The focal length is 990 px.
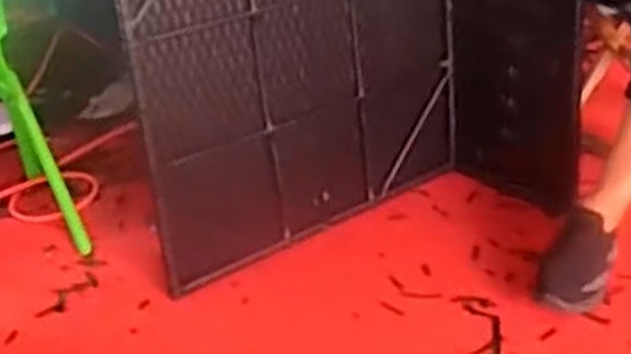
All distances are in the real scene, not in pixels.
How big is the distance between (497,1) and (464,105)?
0.684 ft

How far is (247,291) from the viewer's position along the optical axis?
153.2cm

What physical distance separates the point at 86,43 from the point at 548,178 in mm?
1182

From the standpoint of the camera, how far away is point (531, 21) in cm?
161.2

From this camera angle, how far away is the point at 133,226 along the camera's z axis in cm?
177.6

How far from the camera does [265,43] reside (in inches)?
60.13

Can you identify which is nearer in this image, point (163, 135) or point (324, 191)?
point (163, 135)

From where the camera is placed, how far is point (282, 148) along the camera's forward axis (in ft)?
5.280

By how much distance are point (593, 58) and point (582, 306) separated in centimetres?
68.2

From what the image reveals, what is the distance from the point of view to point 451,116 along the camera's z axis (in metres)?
1.784

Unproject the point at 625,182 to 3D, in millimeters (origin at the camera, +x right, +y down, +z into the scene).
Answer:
(456, 8, 1459)

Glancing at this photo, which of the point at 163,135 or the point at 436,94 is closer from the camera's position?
the point at 163,135

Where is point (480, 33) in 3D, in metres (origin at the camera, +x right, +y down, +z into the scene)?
(0.282, -0.246, 1.693)

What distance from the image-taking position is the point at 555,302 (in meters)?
1.429

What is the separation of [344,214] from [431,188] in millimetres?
183

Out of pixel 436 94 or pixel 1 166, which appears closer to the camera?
pixel 436 94

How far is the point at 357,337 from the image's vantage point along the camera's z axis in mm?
1411

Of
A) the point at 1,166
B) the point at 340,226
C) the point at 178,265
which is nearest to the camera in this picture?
the point at 178,265

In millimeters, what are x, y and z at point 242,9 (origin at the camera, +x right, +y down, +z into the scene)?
(-110, -250, 1478)

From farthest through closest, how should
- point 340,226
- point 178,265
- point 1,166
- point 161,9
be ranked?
point 1,166 > point 340,226 > point 178,265 > point 161,9

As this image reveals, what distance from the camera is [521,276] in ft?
4.998

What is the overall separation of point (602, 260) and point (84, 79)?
1.328 m

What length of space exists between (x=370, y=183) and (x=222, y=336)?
43.1 cm
